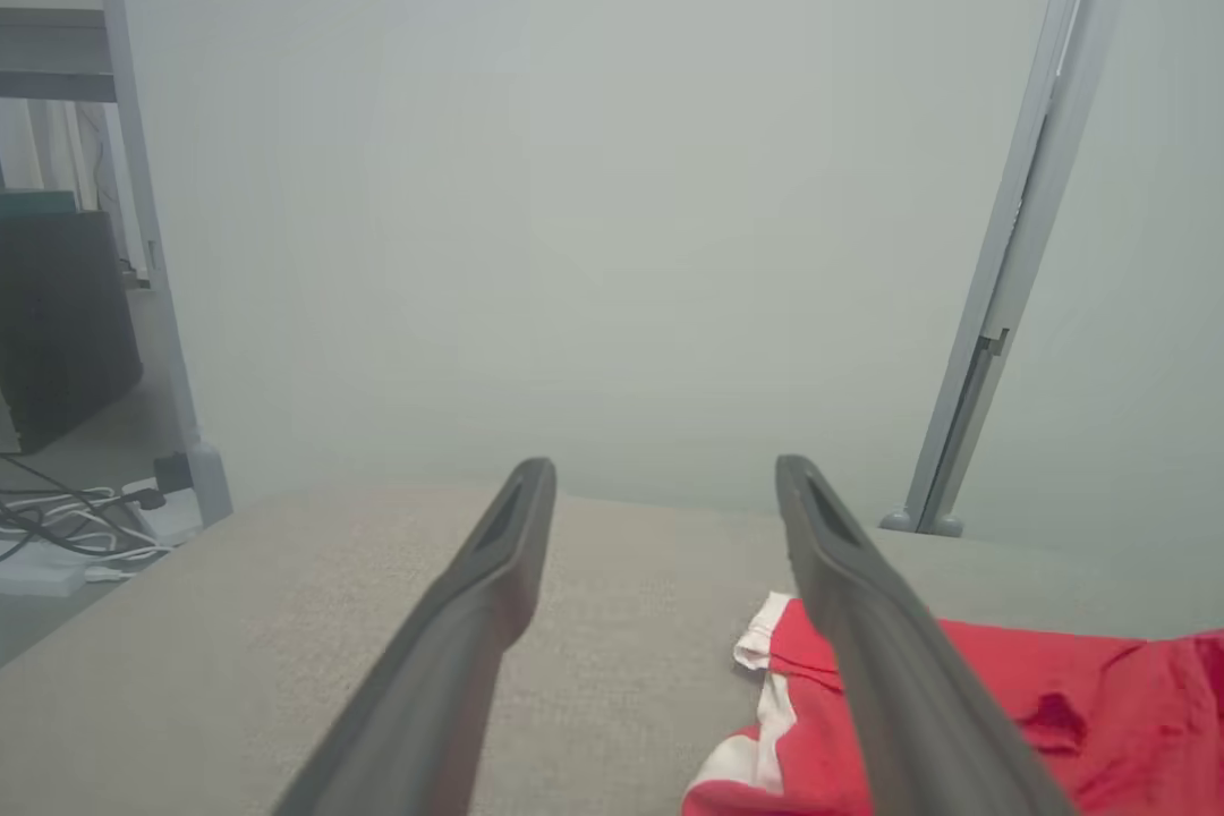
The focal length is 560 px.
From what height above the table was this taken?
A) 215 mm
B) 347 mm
A) 215 mm
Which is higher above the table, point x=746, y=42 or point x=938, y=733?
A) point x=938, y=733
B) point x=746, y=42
B) point x=746, y=42
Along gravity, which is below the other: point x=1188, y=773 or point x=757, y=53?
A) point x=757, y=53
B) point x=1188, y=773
B) point x=1188, y=773
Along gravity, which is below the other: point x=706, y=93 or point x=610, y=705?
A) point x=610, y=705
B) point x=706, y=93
A) point x=610, y=705
